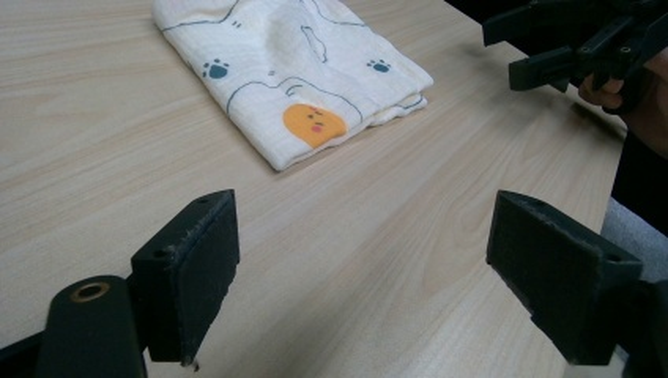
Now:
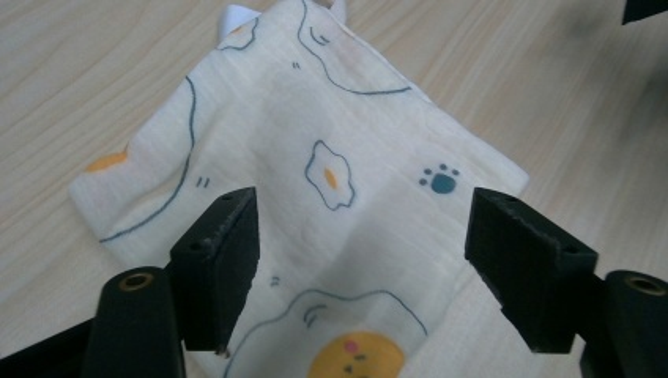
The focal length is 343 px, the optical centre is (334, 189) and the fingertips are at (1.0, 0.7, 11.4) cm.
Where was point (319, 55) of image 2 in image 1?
out of view
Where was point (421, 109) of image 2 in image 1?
[372, 35]
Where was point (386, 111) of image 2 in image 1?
[351, 32]
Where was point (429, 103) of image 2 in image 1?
[377, 34]
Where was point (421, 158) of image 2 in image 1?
[369, 54]
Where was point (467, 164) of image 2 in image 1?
[396, 64]
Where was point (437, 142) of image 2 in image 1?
[379, 50]
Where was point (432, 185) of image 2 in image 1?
[374, 67]
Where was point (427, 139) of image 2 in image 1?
[374, 48]
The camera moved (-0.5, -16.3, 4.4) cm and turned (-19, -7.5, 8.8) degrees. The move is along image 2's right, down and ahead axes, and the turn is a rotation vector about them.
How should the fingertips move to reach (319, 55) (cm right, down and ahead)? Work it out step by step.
In image 1: out of view, so can't triangulate
Estimated depth ≈ 16.4 cm
Right of the camera = (x - centre x) × depth / focal length = (319 - 334) × 16.4 / 343 = -0.7 cm
Down from the camera = (y - centre y) × depth / focal length = (55 - 189) × 16.4 / 343 = -6.4 cm
Offset = (right, down, depth) - fingertips = (-0.7, -6.4, 16.4) - (1.0, 0.7, 11.4) = (-1.7, -7.1, 5.0) cm
Between the fingers? no
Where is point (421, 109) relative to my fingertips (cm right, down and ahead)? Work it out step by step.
In image 1: (372, 35)
Lens distortion: small
Corrected for the turn = (372, 35) rotated by (19, 7.5, -8.8) degrees = (393, -148)
Disparity in y = -148 - 109 = -257 px
Pixels from centre = -148 - 189 = -337 px
Depth = (focal length × move down - pixels from centre × move ahead) / disparity = (343 × (-16.3) - (-337) × 4.4) / (-257) = (-5590.9 - (-1482.8)) / (-257) = -4108.1 / (-257) = 16.0 cm
Right of the camera = (x - centre x) × depth / focal length = (421 - 334) × 16.0 / 343 = 4.1 cm
Down from the camera = (y - centre y) × depth / focal length = (109 - 189) × 16.0 / 343 = -3.7 cm
Offset = (right, down, depth) - fingertips = (4.1, -3.7, 16.0) - (1.0, 0.7, 11.4) = (3.1, -4.4, 4.6) cm
Between the fingers? no
